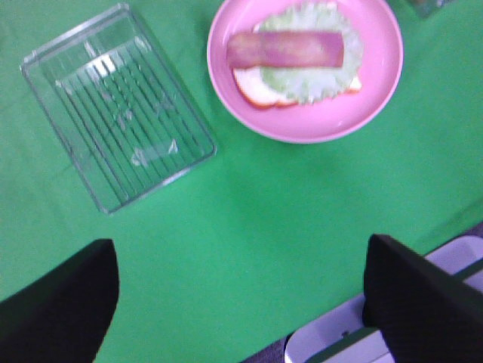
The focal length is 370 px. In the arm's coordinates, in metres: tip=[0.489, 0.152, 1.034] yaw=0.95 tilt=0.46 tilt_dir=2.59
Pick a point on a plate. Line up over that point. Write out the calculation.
Plate: at (317, 132)
Where the gripper would land: (243, 218)
Error right in the picture ≈ 0.080 m
Error up in the picture ≈ 0.095 m
Picture right, in the arm's axes = (cos(yaw), sin(yaw)) = (cos(0.95), sin(0.95)) = (0.582, 0.813)
Picture up, in the arm's axes = (-sin(yaw), cos(yaw)) = (-0.813, 0.582)
Move = error right * picture right + error up * picture up = 0.080 * (0.582, 0.813) + 0.095 * (-0.813, 0.582) = (-0.031, 0.120) m
Target = tip + move = (0.489, 0.152) + (-0.031, 0.120) = (0.458, 0.272) m
Distance to move = sqrt((-0.031)^2 + 0.120^2) = 0.124 m
Lined up before the move (within 0.02 m)? 0.124 >= 0.02, so no
